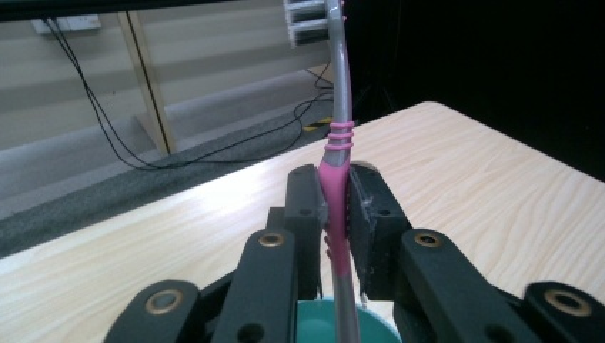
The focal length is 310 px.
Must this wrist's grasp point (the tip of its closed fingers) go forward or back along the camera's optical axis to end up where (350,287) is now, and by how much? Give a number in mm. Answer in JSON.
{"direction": "back", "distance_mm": 17}

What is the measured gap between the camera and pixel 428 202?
355 mm

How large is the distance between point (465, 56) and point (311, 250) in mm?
1183

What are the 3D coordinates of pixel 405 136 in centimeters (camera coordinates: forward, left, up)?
(46.1, -15.4, 5.3)

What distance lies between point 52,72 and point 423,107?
121.0 cm

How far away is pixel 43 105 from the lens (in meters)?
1.088

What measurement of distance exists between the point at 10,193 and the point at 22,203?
0.285ft

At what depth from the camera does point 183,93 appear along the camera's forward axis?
140.8 cm

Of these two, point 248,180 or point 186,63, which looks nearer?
point 248,180

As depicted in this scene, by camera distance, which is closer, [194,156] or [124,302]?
[124,302]

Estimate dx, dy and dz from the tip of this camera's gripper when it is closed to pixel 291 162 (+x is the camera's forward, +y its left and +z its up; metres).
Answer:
(0.289, 0.024, 0.020)

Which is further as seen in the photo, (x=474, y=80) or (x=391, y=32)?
(x=391, y=32)

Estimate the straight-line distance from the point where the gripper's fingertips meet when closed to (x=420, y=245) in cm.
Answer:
4.8

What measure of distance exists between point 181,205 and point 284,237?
0.296 metres

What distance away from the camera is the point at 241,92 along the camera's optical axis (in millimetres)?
1886

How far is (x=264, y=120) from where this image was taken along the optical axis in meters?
1.855

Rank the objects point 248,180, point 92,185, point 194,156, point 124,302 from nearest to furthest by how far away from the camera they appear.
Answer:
1. point 124,302
2. point 248,180
3. point 92,185
4. point 194,156

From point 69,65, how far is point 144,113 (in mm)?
371

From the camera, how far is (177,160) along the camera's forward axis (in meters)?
1.533

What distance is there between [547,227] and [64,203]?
157.3cm

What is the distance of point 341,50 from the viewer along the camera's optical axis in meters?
0.093

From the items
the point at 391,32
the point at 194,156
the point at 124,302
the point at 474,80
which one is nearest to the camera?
the point at 124,302

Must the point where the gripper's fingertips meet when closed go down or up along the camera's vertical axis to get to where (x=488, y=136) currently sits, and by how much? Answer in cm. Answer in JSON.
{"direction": "up", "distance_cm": 6.1}

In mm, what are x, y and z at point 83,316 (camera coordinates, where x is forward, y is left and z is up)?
(241, 172, -114)

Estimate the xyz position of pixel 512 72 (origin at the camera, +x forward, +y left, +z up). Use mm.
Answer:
(922, -631, 299)

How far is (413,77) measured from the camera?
50.45 inches

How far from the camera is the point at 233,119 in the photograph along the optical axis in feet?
6.009
